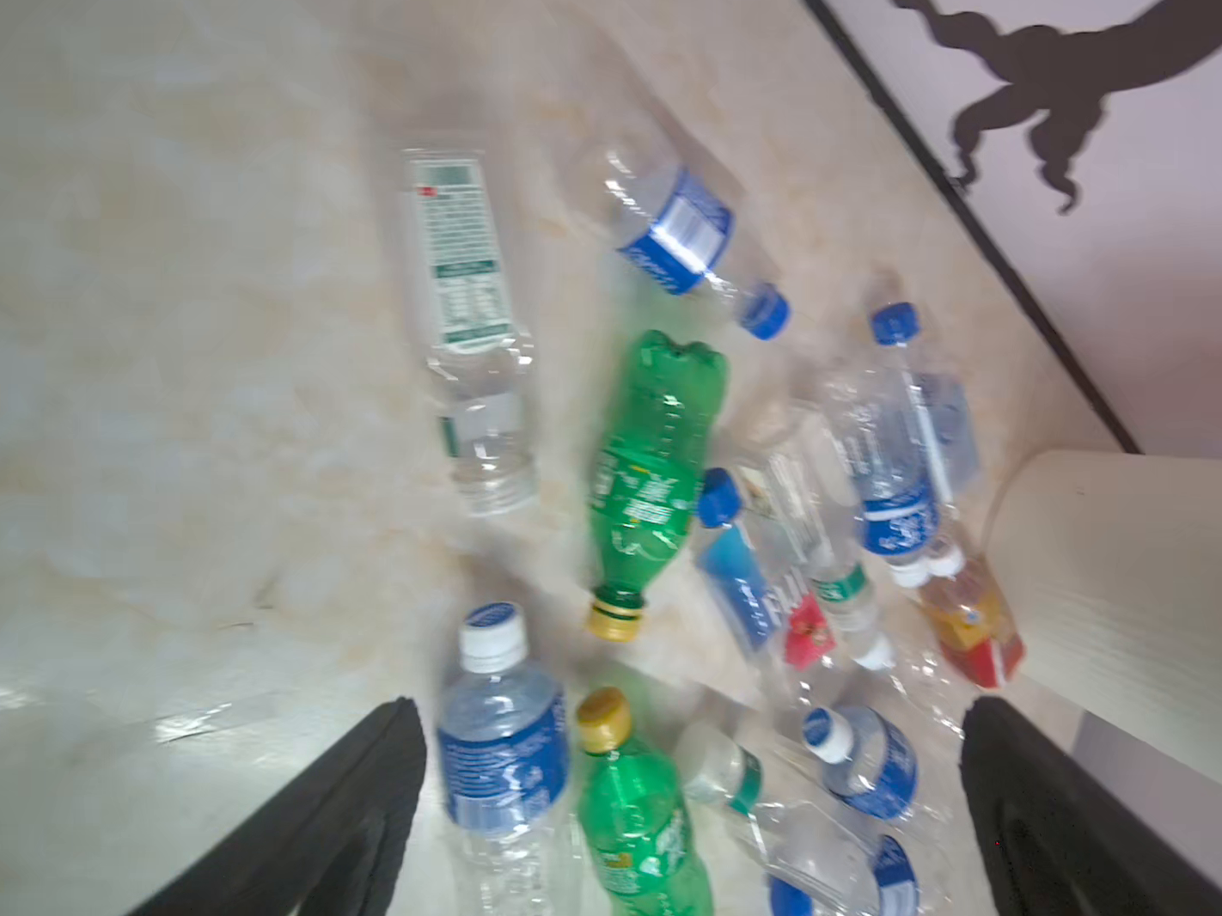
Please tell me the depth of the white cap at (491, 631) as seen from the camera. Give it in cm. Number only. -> 28.1
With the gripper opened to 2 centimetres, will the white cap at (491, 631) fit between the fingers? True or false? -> false
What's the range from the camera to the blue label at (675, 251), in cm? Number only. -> 30.9
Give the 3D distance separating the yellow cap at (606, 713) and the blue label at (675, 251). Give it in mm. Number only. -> 241
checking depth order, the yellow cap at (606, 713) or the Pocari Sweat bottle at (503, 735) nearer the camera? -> Pocari Sweat bottle
